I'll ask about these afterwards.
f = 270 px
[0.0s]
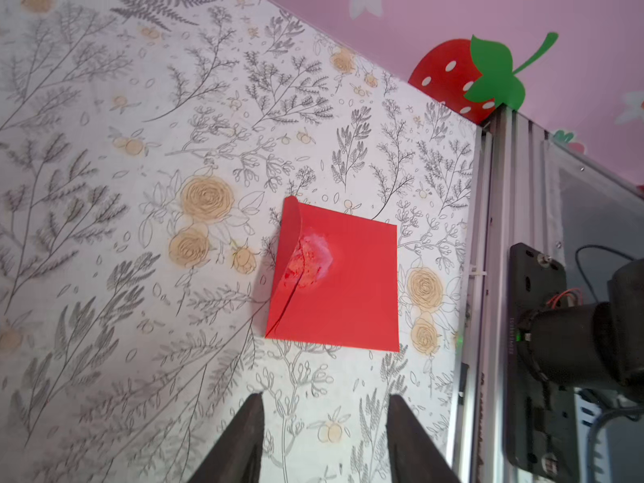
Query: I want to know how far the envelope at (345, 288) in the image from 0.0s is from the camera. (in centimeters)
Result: That's 22.5 cm.
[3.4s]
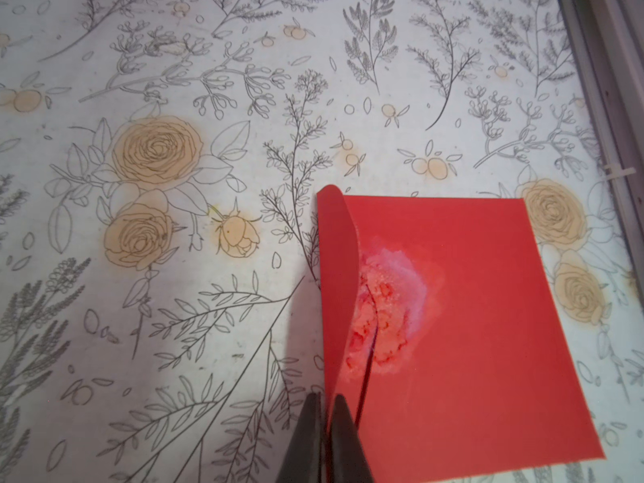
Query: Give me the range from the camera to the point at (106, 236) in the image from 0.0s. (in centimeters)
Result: The camera is 19.1 cm from the point at (106, 236) in the image from 0.0s.
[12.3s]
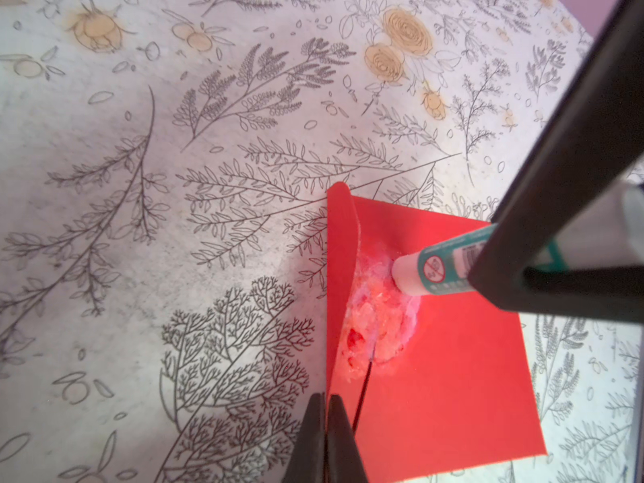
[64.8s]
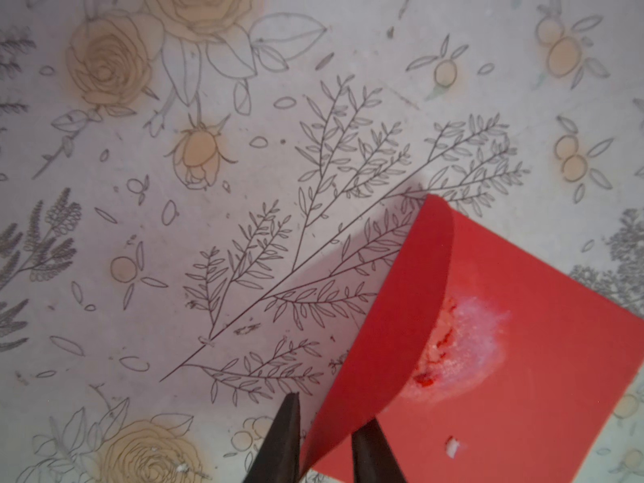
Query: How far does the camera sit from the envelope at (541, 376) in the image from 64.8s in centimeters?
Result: Around 9.9 cm.
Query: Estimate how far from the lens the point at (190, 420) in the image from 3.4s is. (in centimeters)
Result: 9.7 cm.
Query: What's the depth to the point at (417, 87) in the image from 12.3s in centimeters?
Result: About 16.9 cm from the camera.
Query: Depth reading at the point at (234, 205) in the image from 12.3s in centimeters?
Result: 11.1 cm, roughly.
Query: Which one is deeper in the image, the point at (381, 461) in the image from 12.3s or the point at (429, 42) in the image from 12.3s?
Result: the point at (429, 42) in the image from 12.3s
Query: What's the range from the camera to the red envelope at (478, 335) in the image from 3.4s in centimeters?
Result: Estimated at 11.2 cm.
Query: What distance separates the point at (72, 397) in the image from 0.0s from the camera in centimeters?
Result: It's 15.8 cm away.
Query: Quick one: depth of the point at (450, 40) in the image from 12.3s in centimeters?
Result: Its depth is about 19.5 cm.
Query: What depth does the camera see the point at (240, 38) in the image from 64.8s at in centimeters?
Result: 9.0 cm.
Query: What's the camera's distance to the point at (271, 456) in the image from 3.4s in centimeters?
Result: Somewhere near 9.4 cm.
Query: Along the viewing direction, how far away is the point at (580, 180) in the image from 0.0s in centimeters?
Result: I'd say 37.7 cm.
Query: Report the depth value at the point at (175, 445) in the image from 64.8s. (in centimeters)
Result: It's 10.4 cm away.
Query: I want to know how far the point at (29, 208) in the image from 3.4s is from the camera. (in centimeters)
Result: Roughly 11.9 cm.
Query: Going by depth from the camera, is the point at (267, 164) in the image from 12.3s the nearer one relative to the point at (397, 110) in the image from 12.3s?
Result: yes
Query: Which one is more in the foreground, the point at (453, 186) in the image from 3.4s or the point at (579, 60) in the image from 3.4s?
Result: the point at (453, 186) in the image from 3.4s
